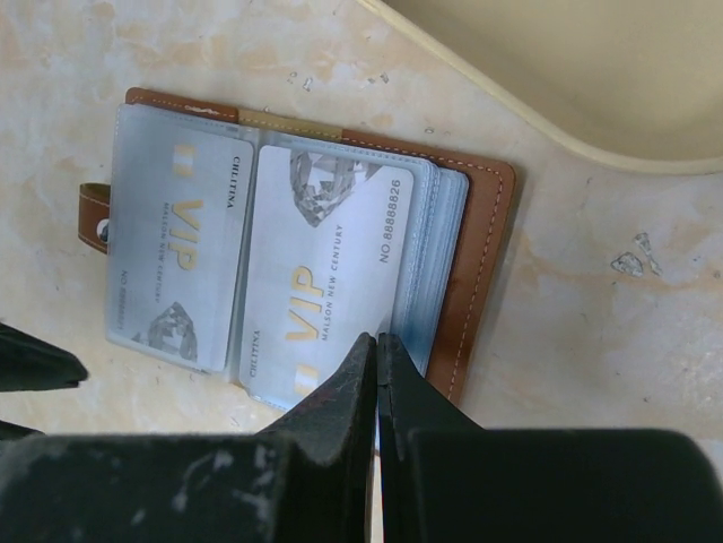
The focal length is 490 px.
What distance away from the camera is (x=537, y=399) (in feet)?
0.47

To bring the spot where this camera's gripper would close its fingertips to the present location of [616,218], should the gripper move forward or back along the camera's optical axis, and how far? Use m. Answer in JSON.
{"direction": "back", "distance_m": 0.024}

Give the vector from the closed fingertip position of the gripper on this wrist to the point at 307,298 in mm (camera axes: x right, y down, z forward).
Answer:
(-23, -13, 13)

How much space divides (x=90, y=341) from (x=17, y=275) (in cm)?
6.2

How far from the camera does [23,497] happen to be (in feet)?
0.11

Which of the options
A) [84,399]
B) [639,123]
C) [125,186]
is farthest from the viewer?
[84,399]

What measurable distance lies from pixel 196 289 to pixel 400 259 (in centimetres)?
8.4

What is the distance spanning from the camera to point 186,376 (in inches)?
8.47

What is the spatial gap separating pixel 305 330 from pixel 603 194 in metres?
0.10

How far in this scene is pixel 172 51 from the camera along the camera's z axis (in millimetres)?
192

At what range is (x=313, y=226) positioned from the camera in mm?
157

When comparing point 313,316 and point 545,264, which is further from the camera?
point 313,316

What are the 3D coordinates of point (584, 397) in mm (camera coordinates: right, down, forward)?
(64, 36, 136)

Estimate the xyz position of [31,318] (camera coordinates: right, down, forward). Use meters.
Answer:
(-0.174, 0.025, 0.267)

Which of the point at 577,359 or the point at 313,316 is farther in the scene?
the point at 313,316

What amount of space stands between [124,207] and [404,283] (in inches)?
4.63

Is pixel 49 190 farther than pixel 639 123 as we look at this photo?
Yes

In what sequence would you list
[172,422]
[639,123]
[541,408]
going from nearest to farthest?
[639,123] → [541,408] → [172,422]

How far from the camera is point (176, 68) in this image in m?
0.19

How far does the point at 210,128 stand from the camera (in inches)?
6.87

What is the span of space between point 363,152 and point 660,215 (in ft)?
0.27

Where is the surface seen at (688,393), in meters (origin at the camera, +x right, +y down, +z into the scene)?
(0.086, 0.032, 0.122)

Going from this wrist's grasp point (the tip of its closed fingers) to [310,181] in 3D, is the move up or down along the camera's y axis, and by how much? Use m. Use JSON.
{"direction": "up", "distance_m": 0.050}

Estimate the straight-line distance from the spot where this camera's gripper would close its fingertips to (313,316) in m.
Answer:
0.03

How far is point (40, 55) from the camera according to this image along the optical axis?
23.0 centimetres

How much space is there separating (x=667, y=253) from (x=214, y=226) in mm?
143

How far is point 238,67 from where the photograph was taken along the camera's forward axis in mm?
177
